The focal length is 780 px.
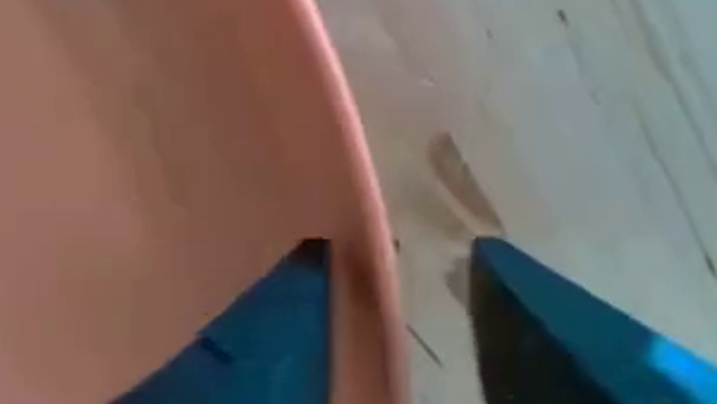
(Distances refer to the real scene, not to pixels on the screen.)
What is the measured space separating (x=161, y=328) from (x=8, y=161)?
1.59 inches

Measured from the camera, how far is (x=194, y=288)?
13.7 cm

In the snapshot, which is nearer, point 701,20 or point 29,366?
point 701,20

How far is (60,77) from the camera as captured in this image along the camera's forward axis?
13.1cm

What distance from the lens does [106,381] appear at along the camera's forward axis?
142 mm

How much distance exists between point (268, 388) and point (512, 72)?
69mm

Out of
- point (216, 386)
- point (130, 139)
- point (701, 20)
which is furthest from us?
point (130, 139)

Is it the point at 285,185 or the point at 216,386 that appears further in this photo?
the point at 285,185

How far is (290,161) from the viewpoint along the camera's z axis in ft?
0.412

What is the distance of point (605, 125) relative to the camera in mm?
117

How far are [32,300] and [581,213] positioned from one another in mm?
97

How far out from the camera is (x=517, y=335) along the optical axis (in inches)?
3.44

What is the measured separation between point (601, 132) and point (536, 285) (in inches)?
1.50

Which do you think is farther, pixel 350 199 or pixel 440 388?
pixel 440 388

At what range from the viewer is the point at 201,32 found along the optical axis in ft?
0.406

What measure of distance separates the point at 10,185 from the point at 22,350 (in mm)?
30

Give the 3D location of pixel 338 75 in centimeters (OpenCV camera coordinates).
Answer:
(-0.3, -2.0, 11.8)

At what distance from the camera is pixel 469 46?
11.6cm

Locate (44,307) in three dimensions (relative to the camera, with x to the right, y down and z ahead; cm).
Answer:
(-5.7, 1.9, 14.0)

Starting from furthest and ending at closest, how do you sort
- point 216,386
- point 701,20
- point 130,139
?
point 130,139, point 701,20, point 216,386

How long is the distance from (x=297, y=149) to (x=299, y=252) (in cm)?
3.0

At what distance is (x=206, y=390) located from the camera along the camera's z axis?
0.064 m

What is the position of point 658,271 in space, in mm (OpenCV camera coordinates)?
(47, 11, 123)
